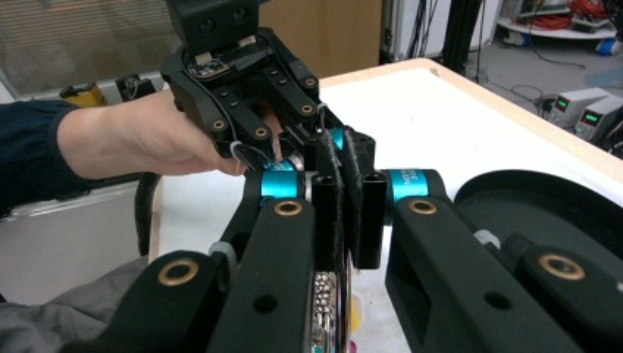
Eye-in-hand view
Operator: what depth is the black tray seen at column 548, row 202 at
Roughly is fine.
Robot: 13 inches
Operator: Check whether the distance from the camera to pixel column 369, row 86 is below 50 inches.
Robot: Yes
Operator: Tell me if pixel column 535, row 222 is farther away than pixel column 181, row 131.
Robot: Yes
